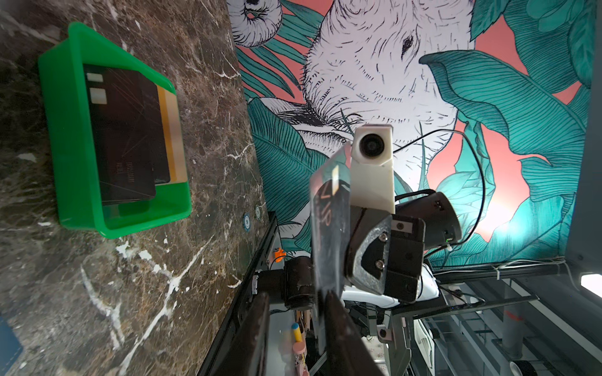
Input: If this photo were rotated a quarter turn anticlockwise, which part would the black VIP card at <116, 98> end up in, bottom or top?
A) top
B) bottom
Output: B)
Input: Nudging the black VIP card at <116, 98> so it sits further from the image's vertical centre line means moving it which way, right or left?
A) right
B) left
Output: B)
